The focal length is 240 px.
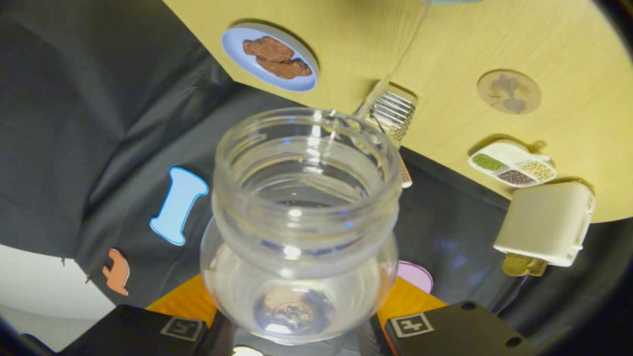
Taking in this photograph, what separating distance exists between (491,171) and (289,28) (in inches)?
17.68

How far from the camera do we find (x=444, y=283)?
1.992 feet

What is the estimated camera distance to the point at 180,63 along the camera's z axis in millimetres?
759

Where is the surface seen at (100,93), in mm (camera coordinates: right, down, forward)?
(-789, -348, 581)

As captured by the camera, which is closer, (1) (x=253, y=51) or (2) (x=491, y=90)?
(2) (x=491, y=90)

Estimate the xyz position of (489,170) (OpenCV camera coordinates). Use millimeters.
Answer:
(328, -12, 379)

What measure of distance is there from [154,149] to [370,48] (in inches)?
33.13

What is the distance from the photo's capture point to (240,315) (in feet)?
0.271

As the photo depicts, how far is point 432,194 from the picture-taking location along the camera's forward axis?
0.642 m

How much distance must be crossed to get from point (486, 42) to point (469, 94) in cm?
10.6

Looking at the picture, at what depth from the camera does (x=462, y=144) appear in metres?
0.400

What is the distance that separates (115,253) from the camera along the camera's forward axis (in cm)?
77.0

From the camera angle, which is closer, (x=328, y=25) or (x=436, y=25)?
(x=436, y=25)

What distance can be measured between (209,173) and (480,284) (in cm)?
97.7

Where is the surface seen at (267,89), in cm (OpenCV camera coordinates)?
(-13.1, -27.7, 61.8)

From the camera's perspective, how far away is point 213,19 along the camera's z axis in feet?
1.021

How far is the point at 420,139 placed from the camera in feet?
1.601

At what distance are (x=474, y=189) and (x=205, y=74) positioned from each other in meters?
0.976

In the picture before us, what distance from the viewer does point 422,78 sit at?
0.282 m

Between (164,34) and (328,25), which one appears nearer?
(328,25)

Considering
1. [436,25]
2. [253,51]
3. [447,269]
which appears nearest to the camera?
[436,25]

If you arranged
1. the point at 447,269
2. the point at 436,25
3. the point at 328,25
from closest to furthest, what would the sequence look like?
the point at 436,25 < the point at 328,25 < the point at 447,269

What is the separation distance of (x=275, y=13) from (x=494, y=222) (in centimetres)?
81.1
